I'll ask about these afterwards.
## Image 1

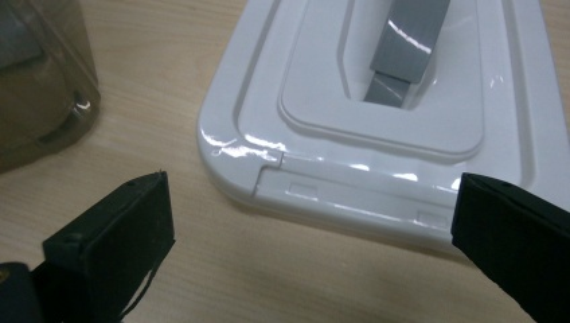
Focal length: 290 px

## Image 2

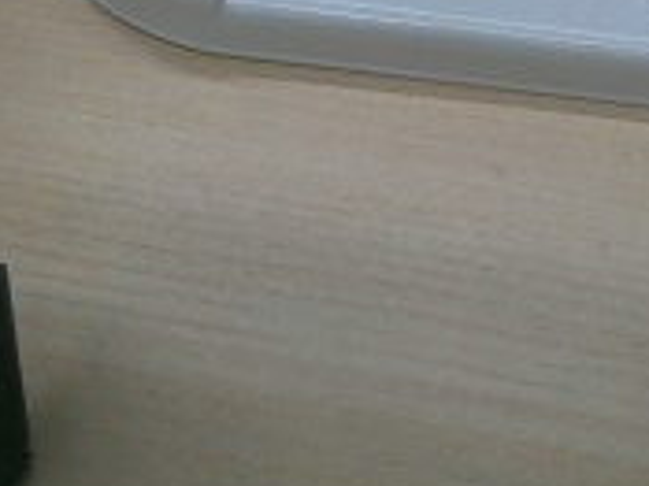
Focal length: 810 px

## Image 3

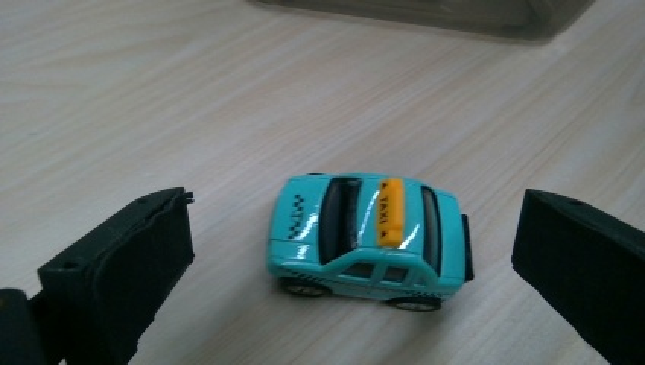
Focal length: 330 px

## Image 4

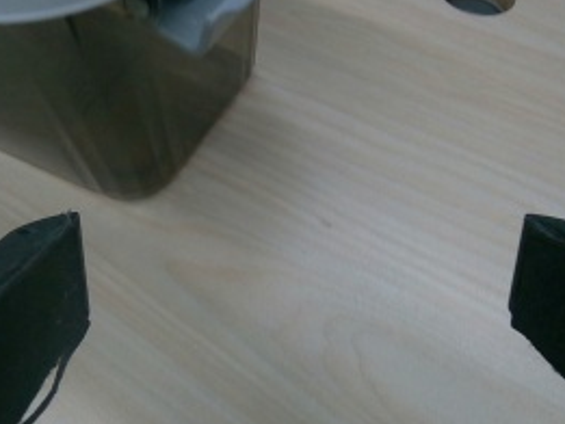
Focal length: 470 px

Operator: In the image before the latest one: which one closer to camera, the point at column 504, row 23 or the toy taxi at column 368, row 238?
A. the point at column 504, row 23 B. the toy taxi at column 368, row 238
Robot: B
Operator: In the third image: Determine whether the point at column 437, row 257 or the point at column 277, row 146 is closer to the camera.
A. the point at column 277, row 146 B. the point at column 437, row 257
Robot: B
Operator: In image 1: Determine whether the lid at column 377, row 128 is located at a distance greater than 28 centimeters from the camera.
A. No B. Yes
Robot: A
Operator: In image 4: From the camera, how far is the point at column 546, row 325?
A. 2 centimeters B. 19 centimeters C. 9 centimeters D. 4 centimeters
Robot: C
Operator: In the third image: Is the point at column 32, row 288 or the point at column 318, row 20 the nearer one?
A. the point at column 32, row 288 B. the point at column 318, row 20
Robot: A
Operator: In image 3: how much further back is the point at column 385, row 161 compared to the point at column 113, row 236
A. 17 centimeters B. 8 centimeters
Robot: B
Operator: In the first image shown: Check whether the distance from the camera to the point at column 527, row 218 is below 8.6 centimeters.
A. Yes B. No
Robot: A
